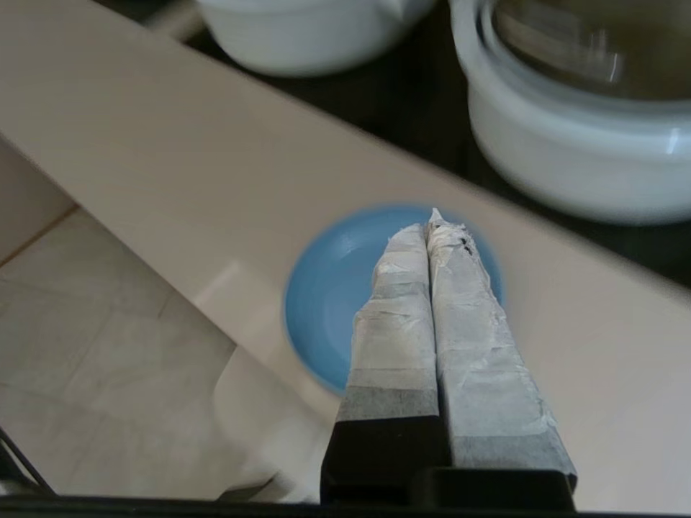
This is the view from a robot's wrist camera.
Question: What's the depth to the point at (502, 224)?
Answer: 40.3 cm

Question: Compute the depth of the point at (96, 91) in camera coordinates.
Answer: 65.3 cm

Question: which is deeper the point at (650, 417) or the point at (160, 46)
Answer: the point at (160, 46)

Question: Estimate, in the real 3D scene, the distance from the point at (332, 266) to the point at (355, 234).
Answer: 3.7 cm

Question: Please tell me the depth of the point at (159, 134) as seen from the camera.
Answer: 57.4 cm

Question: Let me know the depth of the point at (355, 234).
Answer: 42.7 cm

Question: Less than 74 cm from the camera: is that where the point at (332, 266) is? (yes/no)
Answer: yes

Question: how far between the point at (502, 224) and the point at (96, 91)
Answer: 57.3 cm

